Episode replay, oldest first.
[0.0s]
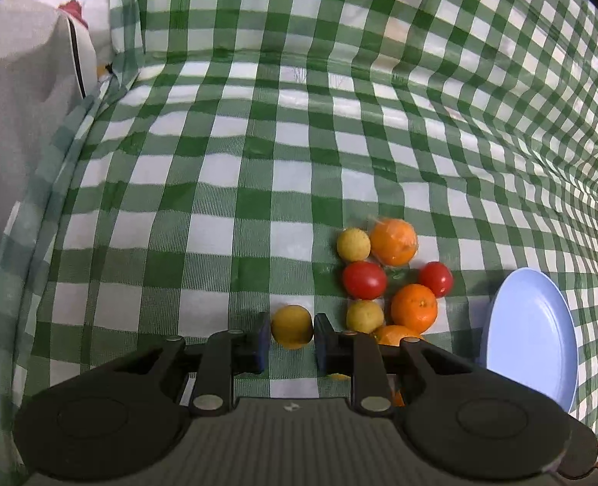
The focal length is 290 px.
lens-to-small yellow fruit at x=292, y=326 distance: 0.142 m
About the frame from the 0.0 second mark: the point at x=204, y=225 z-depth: 0.201 m
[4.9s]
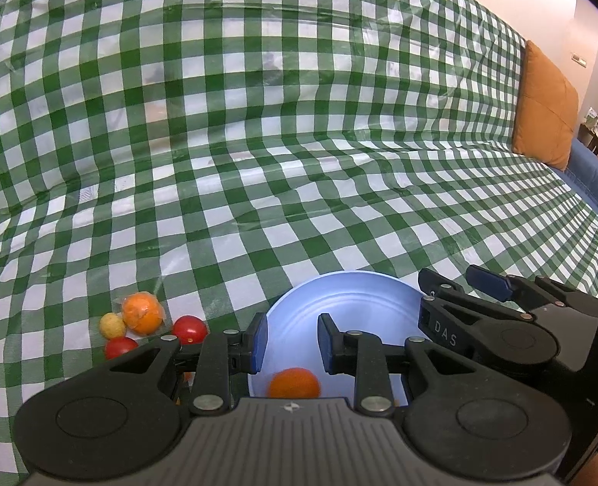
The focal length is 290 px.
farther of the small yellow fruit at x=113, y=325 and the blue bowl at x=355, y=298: the blue bowl
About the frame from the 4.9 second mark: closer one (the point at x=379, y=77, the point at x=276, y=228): the point at x=276, y=228
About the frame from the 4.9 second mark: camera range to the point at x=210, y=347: 0.086 m
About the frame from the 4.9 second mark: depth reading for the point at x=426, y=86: 0.501 m
